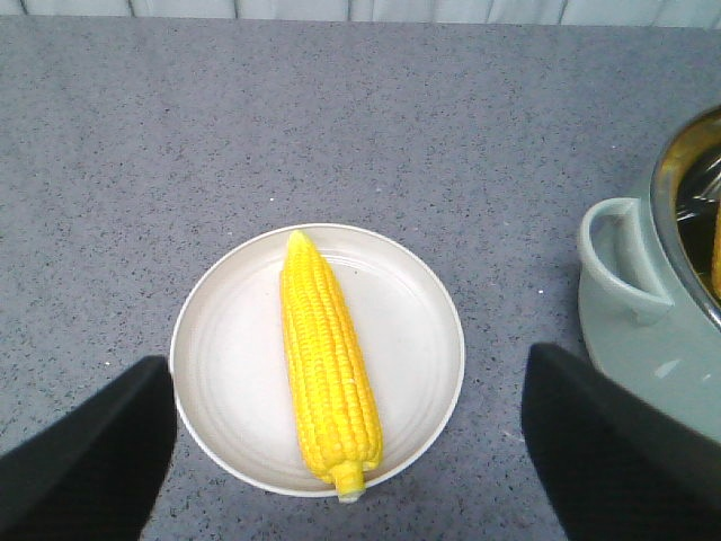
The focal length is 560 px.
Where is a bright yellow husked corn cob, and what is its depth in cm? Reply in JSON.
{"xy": [334, 402], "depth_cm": 32.6}
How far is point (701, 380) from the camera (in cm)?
28.9
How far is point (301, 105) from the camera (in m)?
0.564
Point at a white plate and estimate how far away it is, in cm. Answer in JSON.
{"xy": [227, 348], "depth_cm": 39.6}
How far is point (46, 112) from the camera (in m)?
0.553
